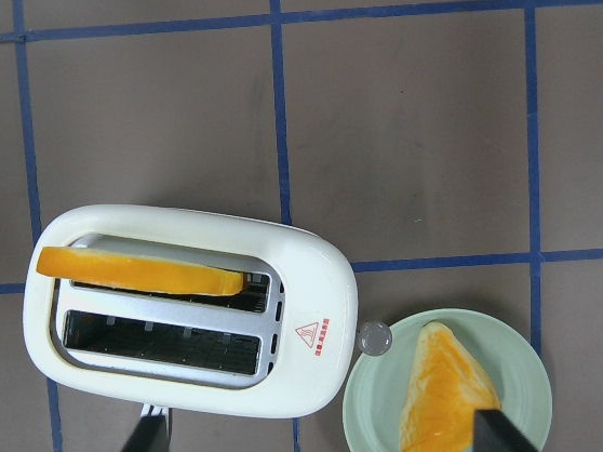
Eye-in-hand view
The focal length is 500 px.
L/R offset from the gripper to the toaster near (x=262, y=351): Left by 24 millimetres
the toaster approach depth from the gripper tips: 170 millimetres
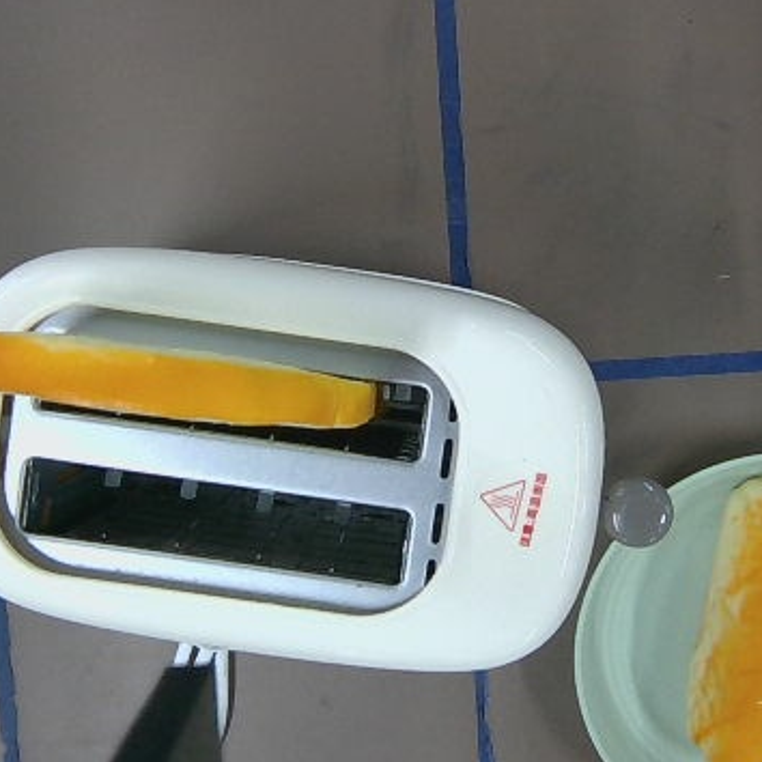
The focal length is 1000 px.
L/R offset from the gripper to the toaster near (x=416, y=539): Left by 21 millimetres
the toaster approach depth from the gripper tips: 170 millimetres
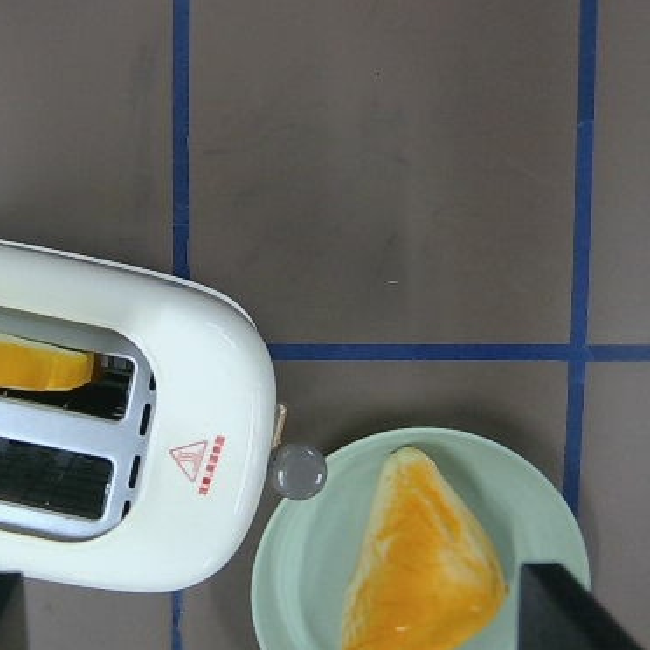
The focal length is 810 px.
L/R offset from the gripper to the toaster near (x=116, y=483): Left by 49 millimetres
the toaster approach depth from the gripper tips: 169 millimetres
